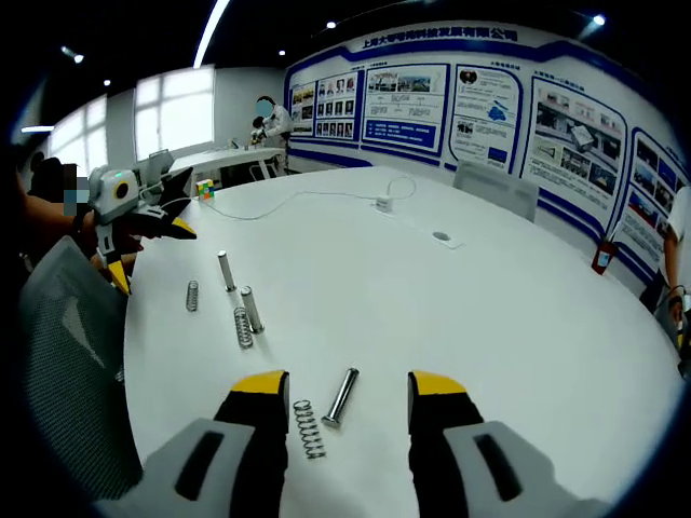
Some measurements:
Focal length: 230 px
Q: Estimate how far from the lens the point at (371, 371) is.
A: ~20.2 cm
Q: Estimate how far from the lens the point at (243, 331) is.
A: ~22.5 cm
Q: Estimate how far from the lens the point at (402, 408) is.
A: ~16.9 cm
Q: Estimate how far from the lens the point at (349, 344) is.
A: ~22.8 cm
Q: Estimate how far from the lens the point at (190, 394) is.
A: ~15.2 cm
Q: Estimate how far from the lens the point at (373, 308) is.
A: ~27.7 cm
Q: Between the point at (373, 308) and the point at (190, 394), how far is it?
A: ~23.1 cm
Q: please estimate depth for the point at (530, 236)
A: ~55.1 cm
